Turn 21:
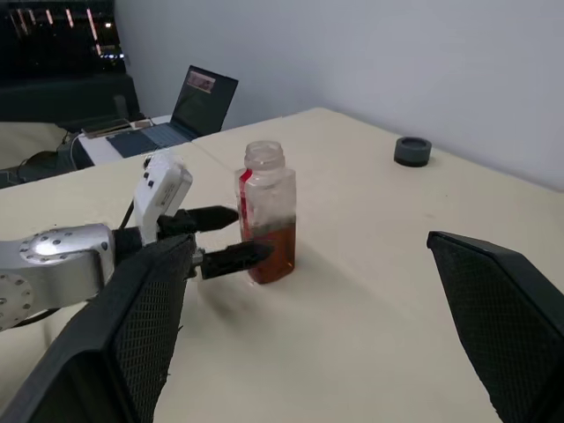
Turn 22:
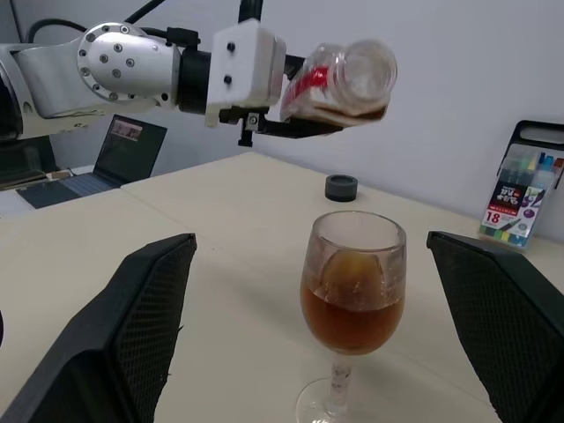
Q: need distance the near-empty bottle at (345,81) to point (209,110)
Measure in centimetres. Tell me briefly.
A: About 9.1 centimeters.
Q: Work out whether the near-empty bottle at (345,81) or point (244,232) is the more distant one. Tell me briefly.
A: Farther: point (244,232)
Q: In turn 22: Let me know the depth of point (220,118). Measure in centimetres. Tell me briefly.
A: It's roughly 25.5 centimeters from the lens.
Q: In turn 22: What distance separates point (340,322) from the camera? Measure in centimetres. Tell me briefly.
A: The camera is 20.8 centimeters from point (340,322).
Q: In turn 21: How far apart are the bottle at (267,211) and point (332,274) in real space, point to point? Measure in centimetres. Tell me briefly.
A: Roughly 12.0 centimeters in a straight line.
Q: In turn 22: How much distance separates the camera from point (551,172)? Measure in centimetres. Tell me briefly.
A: Maybe 50.3 centimeters.
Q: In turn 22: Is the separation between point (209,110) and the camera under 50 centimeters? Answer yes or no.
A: yes
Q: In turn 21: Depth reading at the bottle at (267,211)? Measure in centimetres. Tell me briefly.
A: The bottle at (267,211) sits about 33.6 centimeters away.
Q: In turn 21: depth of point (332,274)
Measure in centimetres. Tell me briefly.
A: Roughly 40.0 centimeters.
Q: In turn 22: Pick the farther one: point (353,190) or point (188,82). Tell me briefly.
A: I think point (353,190).
